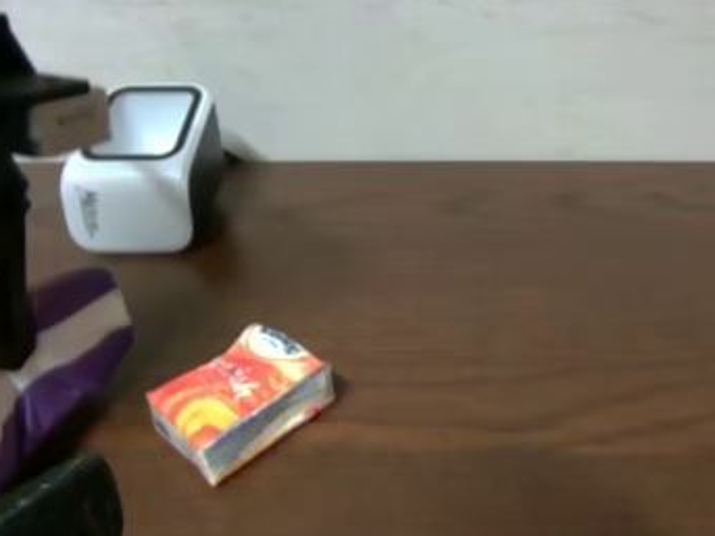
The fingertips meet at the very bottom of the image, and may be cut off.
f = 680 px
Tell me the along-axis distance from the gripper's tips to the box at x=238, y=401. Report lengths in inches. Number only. 7.0
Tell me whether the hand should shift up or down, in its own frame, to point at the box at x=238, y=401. down
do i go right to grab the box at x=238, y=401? no
